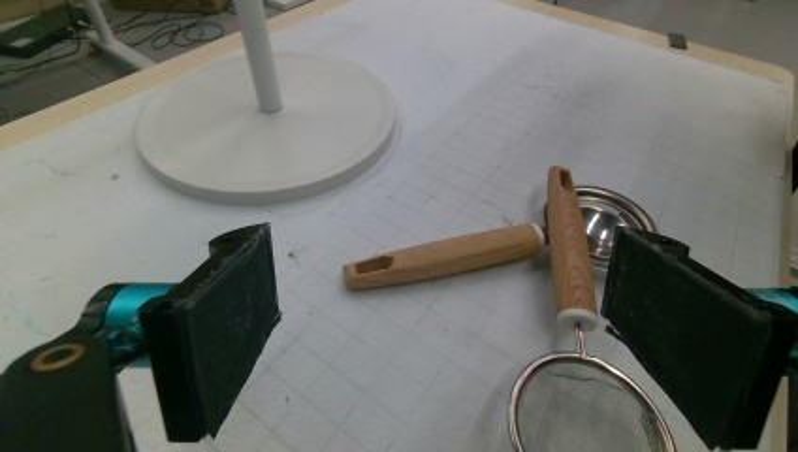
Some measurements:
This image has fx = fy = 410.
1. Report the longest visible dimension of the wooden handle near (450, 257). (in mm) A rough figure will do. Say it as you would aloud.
One hundred twenty-two millimetres.
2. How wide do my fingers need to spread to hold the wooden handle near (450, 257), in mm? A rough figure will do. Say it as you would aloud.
Nineteen millimetres.
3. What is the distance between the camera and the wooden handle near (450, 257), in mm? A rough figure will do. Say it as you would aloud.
Two hundred thirty-nine millimetres.
